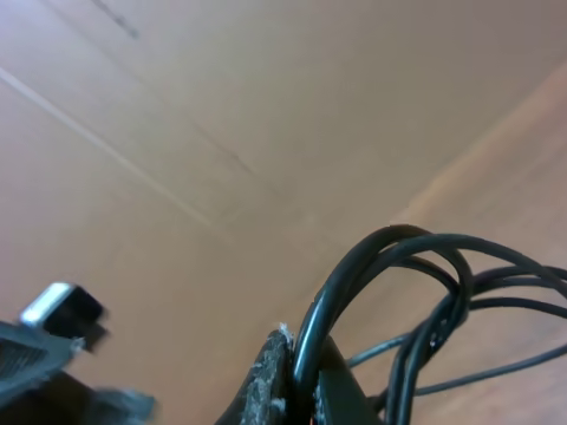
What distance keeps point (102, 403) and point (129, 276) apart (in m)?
0.526

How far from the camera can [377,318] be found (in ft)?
1.786

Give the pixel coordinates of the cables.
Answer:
(395, 234)

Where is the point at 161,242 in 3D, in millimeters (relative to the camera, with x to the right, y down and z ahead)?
(-232, 58, 752)

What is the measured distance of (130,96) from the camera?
2.078 feet

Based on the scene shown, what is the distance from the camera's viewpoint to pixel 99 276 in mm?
796

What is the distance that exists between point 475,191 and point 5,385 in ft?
1.804

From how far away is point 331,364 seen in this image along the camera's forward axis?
0.240 ft

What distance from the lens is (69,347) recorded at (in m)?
0.233

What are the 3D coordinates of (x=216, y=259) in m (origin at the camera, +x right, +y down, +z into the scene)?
(-0.128, 0.091, 0.762)

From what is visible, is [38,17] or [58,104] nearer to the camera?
[38,17]

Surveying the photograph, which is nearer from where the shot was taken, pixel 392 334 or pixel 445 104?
pixel 392 334

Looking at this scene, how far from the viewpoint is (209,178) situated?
68.9 cm

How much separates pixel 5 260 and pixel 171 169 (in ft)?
1.335

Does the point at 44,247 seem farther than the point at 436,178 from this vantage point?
Yes

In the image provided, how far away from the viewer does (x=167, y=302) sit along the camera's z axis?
815 millimetres

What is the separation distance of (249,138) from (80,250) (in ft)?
1.341

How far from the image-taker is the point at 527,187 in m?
0.461
